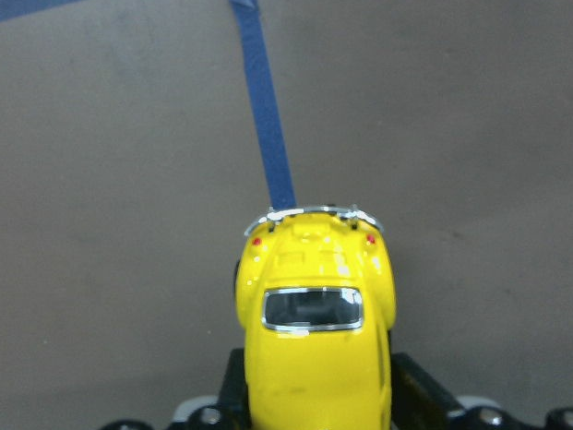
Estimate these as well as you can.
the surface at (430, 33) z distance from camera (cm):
16.0
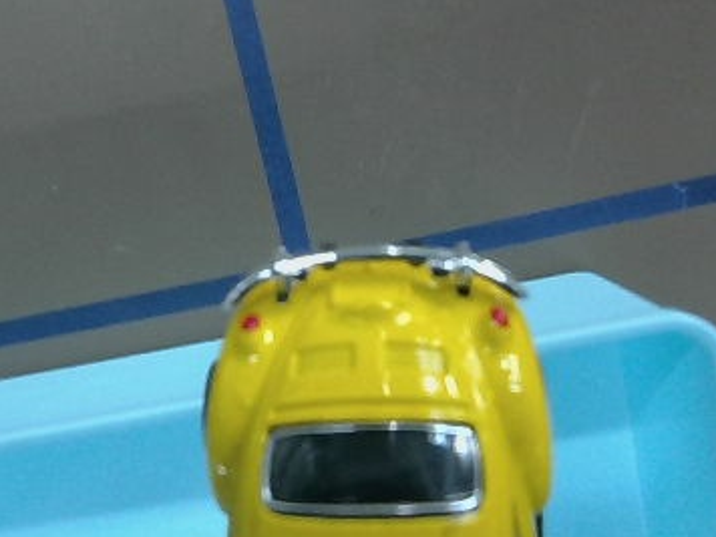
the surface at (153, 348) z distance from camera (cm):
34.8
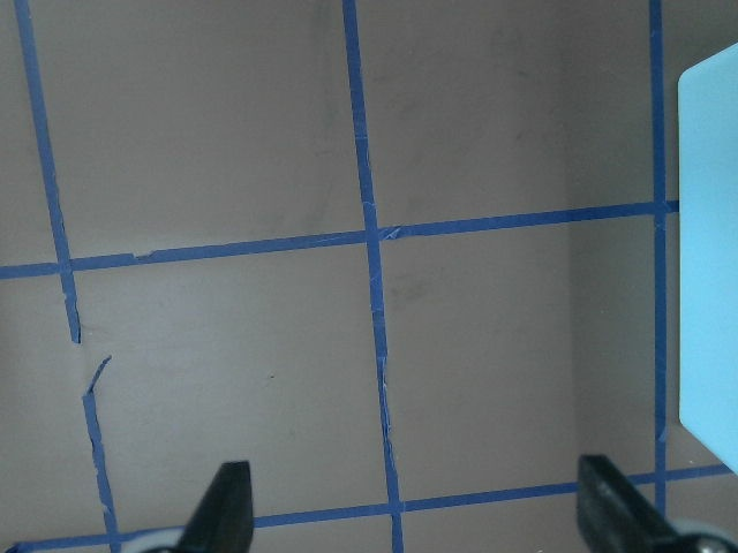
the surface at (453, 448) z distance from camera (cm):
46.6
